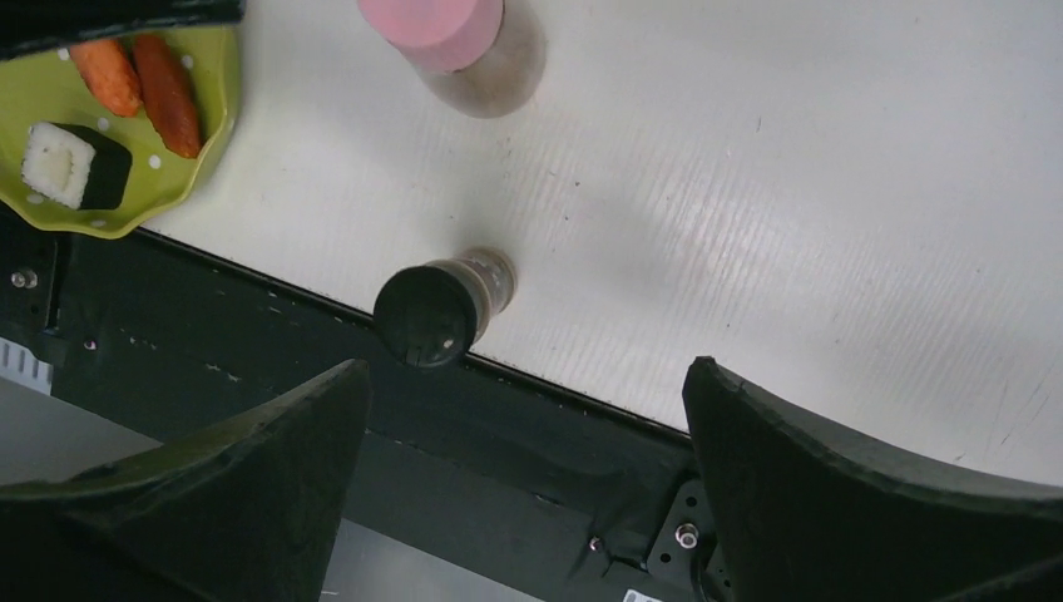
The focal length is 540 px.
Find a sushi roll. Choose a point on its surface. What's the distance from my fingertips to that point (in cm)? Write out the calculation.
Where the fingertips would meet: at (527, 370), depth ≈ 14.9 cm
Sushi roll: at (75, 162), depth ≈ 29.5 cm
Ahead = object depth - fingertip depth = 29.5 - 14.9 = 14.6 cm
Right of the fingertips ≈ -25.0 cm
Down from the fingertips ≈ -9.7 cm
Total distance = sqrt(ahead^2 + right^2 + down^2) = sqrt(14.6^2 + (-25.0)^2 + (-9.7)^2) = 30.5 cm
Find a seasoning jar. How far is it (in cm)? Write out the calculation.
Location: (440, 300)
Edges: (433, 261), (461, 355)
Size in the image = sqrt((461 - 433)^2 + (355 - 261)^2) = 98 px
True size ≈ 3.7 cm
Depth = focal length * true size / size in the image = 540 * 3.7 / 98 = 20.4 cm
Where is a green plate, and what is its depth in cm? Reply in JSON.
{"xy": [45, 94], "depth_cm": 31.6}
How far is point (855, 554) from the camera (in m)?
0.072
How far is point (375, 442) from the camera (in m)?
0.338
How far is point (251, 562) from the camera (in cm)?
8.7
